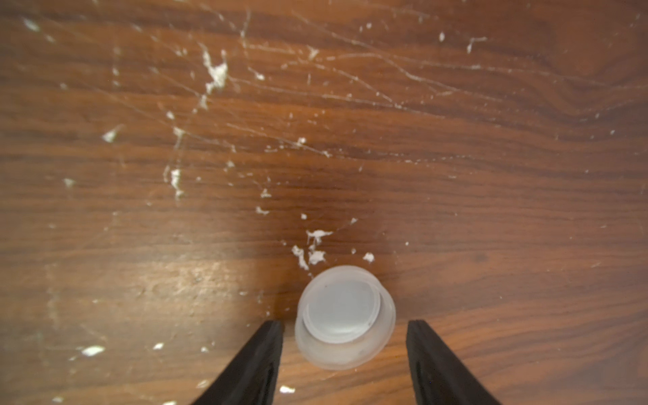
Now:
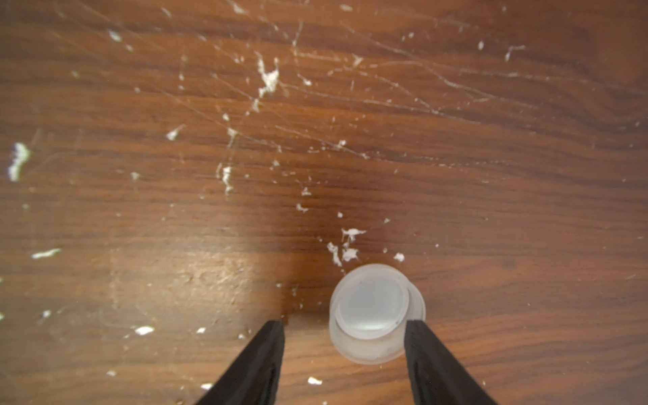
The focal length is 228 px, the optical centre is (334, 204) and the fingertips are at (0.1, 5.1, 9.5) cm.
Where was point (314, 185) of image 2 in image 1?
[274, 186]
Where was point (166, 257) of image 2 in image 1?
[112, 270]
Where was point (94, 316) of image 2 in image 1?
[32, 339]
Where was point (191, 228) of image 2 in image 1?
[139, 237]
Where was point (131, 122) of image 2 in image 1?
[59, 122]
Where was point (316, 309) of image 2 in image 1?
[284, 315]
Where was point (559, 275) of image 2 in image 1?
[528, 267]
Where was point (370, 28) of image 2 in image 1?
[325, 18]
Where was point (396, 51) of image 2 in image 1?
[354, 43]
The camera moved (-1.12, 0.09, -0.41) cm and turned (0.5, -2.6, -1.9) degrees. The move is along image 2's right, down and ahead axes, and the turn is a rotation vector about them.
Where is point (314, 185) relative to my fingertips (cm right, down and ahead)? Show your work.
Same point in image 1: (274, 186)
Lens distortion: small
Corrected for the turn = (274, 186) rotated by (-0.5, 2.6, 1.9) degrees = (286, 186)
Disparity in x = 286 - 314 = -28 px
Pixels from centre = 286 - 334 = -48 px
Depth = (focal length * move right - pixels from centre * move ahead) / disparity = (228 * (-1.12) - (-48) * (-0.41)) / (-28) = (-255.36 - 19.68) / (-28) = -275.04 / (-28) = 9.8 cm
Right of the camera = (x - centre x) * depth / focal length = (314 - 334) * 9.8 / 228 = -0.9 cm
Down from the camera = (y - centre y) * depth / focal length = (185 - 204) * 9.8 / 228 = -0.8 cm
From the fingertips = (right, down, depth) - fingertips = (-0.9, -0.8, 9.8) - (0.1, 5.1, 9.5) = (-1.0, -5.9, 0.3) cm
Would closing now pinch that exact spot? no
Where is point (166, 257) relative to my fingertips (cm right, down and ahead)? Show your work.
Same point in image 1: (112, 270)
Lens distortion: small
Corrected for the turn = (112, 270) rotated by (-0.5, 2.6, 1.9) degrees = (129, 262)
Disparity in x = 129 - 166 = -37 px
Pixels from centre = 129 - 334 = -205 px
Depth = (focal length * move right - pixels from centre * move ahead) / disparity = (228 * (-1.12) - (-205) * (-0.41)) / (-37) = (-255.36 - 84.05) / (-37) = -339.41 / (-37) = 9.2 cm
Right of the camera = (x - centre x) * depth / focal length = (166 - 334) * 9.2 / 228 = -6.8 cm
Down from the camera = (y - centre y) * depth / focal length = (257 - 204) * 9.2 / 228 = 2.1 cm
From the fingertips = (right, down, depth) - fingertips = (-6.8, 2.1, 9.2) - (0.1, 5.1, 9.5) = (-6.9, -3.0, -0.3) cm
Would closing now pinch that exact spot? no
